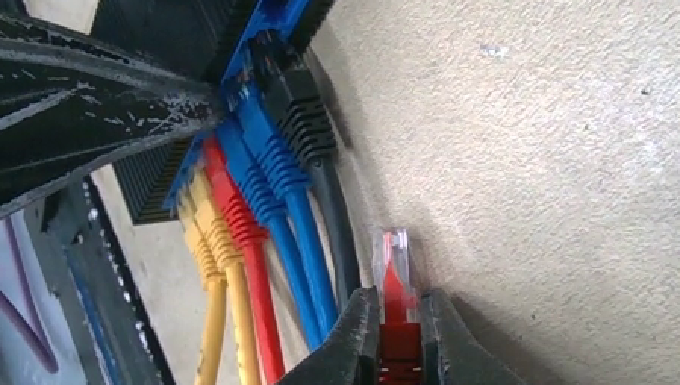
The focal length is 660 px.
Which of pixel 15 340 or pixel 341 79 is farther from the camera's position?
pixel 15 340

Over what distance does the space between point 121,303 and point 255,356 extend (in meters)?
0.181

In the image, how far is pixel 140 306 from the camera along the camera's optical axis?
33.1 centimetres

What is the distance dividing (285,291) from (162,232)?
0.335 ft

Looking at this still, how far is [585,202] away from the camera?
113mm

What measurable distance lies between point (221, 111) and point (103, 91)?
3.0 cm

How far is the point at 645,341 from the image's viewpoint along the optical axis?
10.7cm

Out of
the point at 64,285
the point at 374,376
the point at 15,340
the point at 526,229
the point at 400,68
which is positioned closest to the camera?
the point at 374,376

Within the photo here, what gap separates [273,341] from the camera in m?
0.182

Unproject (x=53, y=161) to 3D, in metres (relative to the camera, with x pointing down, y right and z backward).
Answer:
(-0.007, -0.071, -0.173)

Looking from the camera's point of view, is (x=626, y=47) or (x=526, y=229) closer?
(x=626, y=47)

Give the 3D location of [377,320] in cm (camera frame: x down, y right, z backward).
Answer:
(2.4, 0.7, -12.2)

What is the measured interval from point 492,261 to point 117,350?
28.9 centimetres

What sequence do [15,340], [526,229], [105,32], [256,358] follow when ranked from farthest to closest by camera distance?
[15,340] > [105,32] > [256,358] > [526,229]

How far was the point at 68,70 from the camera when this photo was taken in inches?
6.04

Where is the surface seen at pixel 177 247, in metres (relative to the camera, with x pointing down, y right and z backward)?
(0.023, -0.066, -0.278)

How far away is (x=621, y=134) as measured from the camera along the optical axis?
0.106 meters

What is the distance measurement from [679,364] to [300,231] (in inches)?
3.74

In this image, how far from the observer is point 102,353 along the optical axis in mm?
377

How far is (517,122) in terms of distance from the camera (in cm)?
12.4

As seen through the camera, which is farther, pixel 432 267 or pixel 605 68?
pixel 432 267

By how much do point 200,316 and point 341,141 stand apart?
0.129 m

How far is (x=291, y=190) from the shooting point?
0.551 ft
